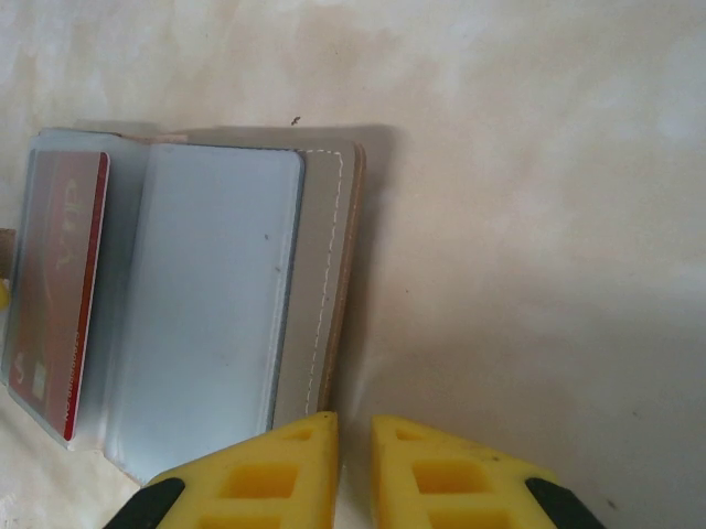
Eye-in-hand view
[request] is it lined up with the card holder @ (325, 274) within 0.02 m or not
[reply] no
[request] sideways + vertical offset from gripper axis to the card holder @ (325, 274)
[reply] left by 1 cm / up by 3 cm
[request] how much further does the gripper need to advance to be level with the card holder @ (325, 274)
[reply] 1 cm
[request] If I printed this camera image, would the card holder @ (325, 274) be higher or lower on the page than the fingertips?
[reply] higher
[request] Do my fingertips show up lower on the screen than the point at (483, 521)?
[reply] no
